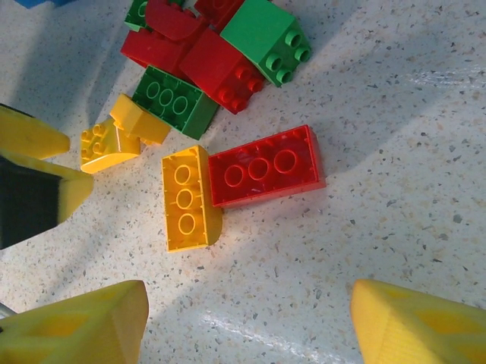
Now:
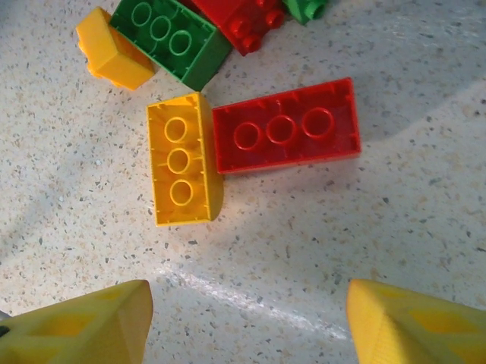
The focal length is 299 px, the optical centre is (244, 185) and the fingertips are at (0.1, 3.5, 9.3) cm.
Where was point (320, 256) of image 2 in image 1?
[302, 274]
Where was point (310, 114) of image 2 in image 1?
[279, 155]
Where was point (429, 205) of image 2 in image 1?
[389, 223]
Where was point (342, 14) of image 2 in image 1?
[307, 76]
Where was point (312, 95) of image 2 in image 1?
[281, 140]
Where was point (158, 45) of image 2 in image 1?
[165, 110]
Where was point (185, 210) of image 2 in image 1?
[189, 238]
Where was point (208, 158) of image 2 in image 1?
[206, 195]
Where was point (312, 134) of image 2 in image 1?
[282, 170]
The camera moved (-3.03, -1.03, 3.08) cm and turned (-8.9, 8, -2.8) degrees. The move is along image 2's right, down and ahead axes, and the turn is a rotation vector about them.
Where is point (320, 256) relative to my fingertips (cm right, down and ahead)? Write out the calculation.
Match in image 1: (302, 274)
Lens distortion: small
Corrected for the turn = (302, 274) rotated by (8.9, -8, 2.8) degrees = (255, 226)
Parallax in x = 255 - 320 = -65 px
Pixels from centre = 255 - 244 = 11 px
Depth = (focal length × move right - pixels from centre × move ahead) / parallax = (299 × (-3.03) - 11 × 3.08) / (-65) = (-905.97 - 33.88) / (-65) = -939.85 / (-65) = 14.5 cm
Right of the camera = (x - centre x) × depth / focal length = (320 - 244) × 14.5 / 299 = 3.7 cm
Down from the camera = (y - centre y) × depth / focal length = (256 - 185) × 14.5 / 299 = 3.4 cm
Offset = (right, down, depth) - fingertips = (3.7, 3.4, 14.5) - (0.1, 3.5, 9.3) = (3.6, -0.1, 5.2) cm
Would the fingertips close on that exact spot? no
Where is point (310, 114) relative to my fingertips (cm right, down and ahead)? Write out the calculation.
Match in image 1: (279, 155)
Lens distortion: small
Corrected for the turn = (279, 155) rotated by (8.9, -8, 2.8) degrees = (240, 108)
Parallax in x = 240 - 310 = -70 px
Pixels from centre = 240 - 244 = -4 px
Depth = (focal length × move right - pixels from centre × move ahead) / parallax = (299 × (-3.03) - (-4) × 3.08) / (-70) = (-905.97 - (-12.32)) / (-70) = -893.65 / (-70) = 12.8 cm
Right of the camera = (x - centre x) × depth / focal length = (310 - 244) × 12.8 / 299 = 2.8 cm
Down from the camera = (y - centre y) × depth / focal length = (114 - 185) × 12.8 / 299 = -3.0 cm
Offset = (right, down, depth) - fingertips = (2.8, -3.0, 12.8) - (0.1, 3.5, 9.3) = (2.7, -6.5, 3.5) cm
Would the fingertips close on that exact spot? no
